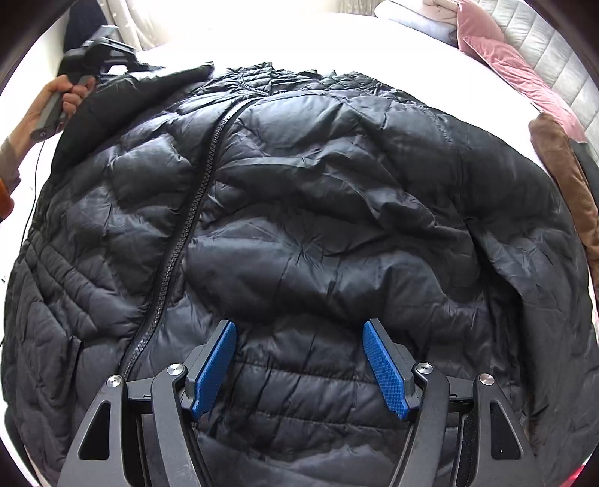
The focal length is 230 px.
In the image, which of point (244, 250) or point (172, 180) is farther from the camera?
point (172, 180)

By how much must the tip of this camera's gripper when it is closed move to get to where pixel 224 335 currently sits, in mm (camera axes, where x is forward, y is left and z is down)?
(-32, 34, -1)

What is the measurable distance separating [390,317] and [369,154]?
11.4 cm

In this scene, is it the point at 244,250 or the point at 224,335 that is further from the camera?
the point at 244,250

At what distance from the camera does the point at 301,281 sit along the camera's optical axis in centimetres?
12.3

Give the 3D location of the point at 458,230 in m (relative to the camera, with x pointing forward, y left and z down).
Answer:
(0.138, -0.119, -0.021)

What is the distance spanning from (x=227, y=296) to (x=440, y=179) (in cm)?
17.4

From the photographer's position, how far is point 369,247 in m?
0.14

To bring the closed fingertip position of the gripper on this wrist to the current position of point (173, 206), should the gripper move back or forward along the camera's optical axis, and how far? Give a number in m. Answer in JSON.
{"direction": "forward", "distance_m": 0.029}

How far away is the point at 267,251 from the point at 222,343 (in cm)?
6.0

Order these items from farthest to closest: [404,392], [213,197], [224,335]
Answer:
[213,197], [224,335], [404,392]

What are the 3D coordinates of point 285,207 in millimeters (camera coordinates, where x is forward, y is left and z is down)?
(151, 7, -34)

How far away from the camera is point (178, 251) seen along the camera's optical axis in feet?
0.47

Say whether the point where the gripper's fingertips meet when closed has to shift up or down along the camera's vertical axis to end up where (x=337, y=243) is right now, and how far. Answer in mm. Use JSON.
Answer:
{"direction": "up", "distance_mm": 46}

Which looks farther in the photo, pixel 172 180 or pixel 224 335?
pixel 172 180

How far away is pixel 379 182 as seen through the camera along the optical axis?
0.498 ft

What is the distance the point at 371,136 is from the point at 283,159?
0.07m

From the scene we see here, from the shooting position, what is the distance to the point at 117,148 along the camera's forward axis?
183mm

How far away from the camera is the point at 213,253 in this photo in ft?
0.45

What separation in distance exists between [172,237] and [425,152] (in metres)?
0.20

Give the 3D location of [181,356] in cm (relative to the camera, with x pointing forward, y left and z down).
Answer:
(11.2, 6.5, 5.6)

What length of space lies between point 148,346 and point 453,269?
0.684 feet

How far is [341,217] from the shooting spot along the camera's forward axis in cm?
14.7

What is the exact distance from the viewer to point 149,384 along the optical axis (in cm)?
6.4

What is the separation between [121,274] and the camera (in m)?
0.14

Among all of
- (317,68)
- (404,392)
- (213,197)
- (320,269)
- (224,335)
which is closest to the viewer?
(404,392)

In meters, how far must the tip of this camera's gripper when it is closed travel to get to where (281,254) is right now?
0.04
